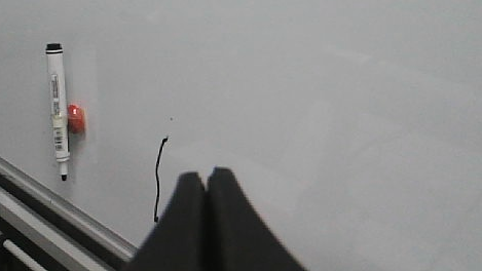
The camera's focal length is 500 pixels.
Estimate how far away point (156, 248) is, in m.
0.080
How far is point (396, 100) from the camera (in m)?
0.307
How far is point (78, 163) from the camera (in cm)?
51.2
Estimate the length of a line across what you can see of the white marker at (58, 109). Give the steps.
Real size: about 14.6 cm
Endpoints: (54, 43), (63, 180)
Apparent size = sqrt((63 - 54)^2 + (180 - 43)^2) = 137 px
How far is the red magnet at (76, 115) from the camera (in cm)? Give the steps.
Real size: about 2.7 cm
Endpoints: (76, 105), (76, 132)
Apparent size = 132 - 105 = 27 px
Distance from the camera = focal length * real size / apparent size = 500 * 2.7 / 27 = 50.0 cm
